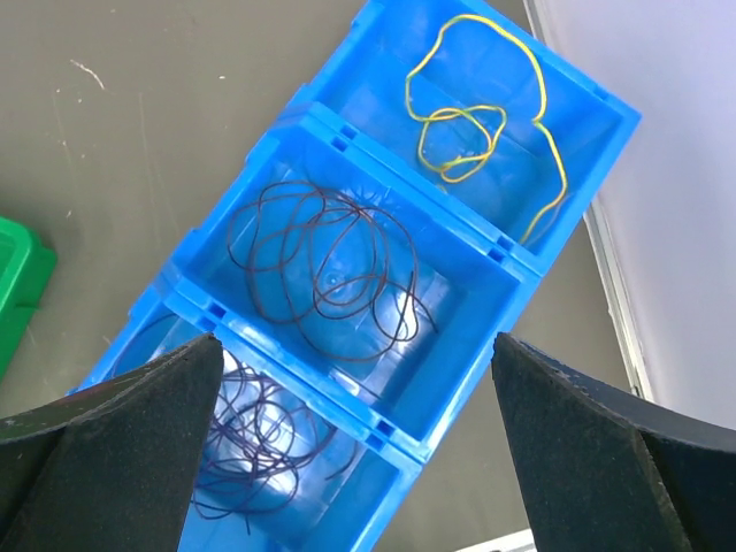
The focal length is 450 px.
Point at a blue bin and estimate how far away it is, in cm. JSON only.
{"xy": [476, 68], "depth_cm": 38.6}
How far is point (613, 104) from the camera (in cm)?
33.7
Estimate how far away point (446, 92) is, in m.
0.439
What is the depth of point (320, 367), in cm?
38.5
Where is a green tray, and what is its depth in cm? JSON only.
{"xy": [27, 261], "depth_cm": 33.8}
